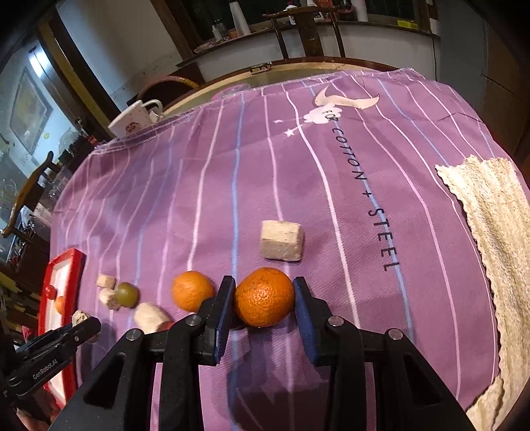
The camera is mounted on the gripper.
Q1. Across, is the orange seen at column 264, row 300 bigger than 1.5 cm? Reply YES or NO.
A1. YES

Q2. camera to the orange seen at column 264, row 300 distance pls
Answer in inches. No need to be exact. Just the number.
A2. 4

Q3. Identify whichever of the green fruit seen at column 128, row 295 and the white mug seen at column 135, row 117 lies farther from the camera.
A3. white mug

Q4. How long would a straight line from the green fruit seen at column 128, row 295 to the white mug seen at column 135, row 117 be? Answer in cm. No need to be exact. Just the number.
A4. 38

